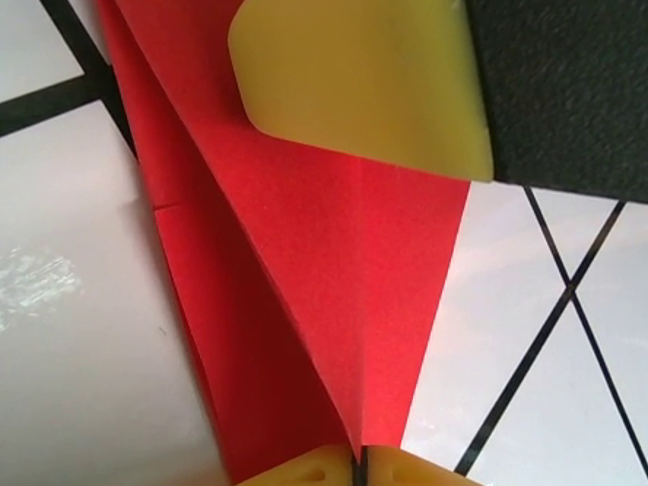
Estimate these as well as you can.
1. How much further from the camera does the spot at pixel [498, 199] appear to be than the spot at pixel [102, 333]?
0.072 metres
2. What's the 3D distance the spot at pixel [333, 248] to the spot at pixel [175, 219]?
0.026 metres
3. Camera distance of the spot at pixel [34, 102]?
0.080 metres
4. Estimate how far the spot at pixel [102, 333] lies from the spot at pixel [186, 405] in the physical scene.
0.016 metres
5. If I'm looking through this camera, how far away is the spot at pixel [333, 248]?
0.097 metres
